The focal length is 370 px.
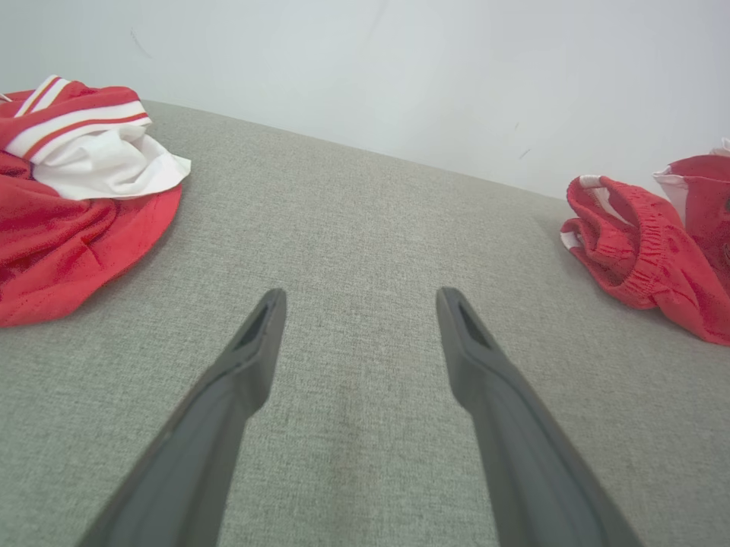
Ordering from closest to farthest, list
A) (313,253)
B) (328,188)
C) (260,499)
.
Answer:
(260,499) < (313,253) < (328,188)

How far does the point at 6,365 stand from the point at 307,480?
14.2cm

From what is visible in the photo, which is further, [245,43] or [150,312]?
[245,43]

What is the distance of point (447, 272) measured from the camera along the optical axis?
25.8cm

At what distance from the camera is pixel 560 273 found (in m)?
0.293

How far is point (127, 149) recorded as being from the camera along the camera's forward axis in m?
0.223

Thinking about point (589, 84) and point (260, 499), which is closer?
point (260, 499)

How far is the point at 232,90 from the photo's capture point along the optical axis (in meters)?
0.536

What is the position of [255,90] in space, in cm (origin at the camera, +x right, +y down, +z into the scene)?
(-15.8, -26.7, 53.6)

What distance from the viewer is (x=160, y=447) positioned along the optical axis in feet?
0.202

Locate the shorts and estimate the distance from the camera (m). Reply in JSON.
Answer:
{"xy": [692, 282], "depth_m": 0.259}

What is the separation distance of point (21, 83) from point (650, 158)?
38.71 inches

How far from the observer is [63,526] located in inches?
4.74

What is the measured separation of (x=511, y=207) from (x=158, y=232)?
321 mm

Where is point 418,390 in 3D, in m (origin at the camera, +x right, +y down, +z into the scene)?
(0.028, 0.061, 0.187)

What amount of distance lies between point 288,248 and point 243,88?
40.8 cm

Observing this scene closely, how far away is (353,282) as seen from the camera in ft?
0.756

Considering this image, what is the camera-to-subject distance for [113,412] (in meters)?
0.148
